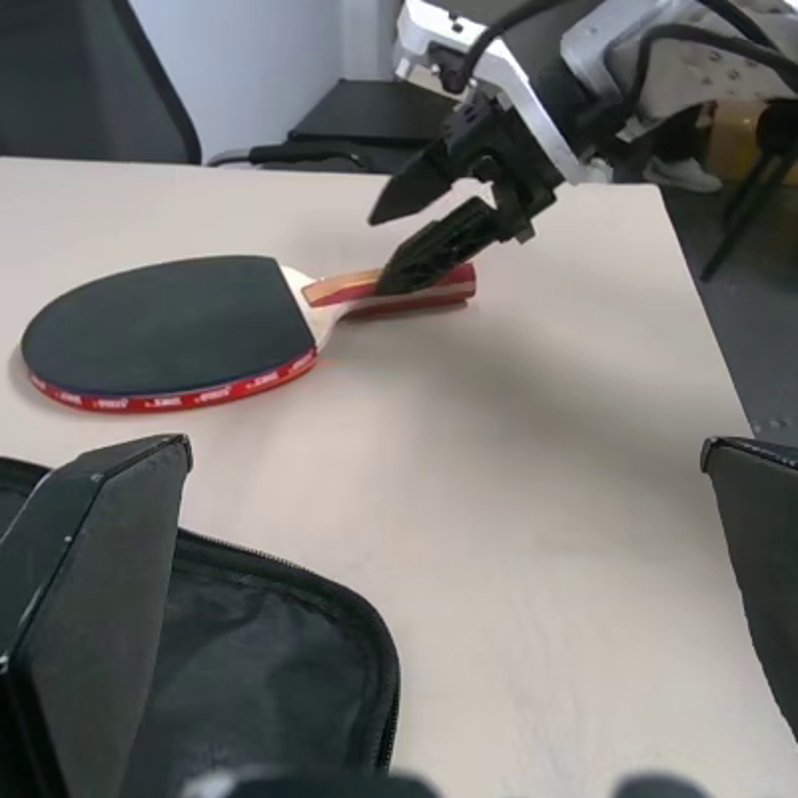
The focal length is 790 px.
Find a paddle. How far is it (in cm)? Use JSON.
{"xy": [168, 330], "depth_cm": 42.9}
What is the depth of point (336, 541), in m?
0.30
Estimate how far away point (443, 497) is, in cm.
32.4
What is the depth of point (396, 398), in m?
0.38
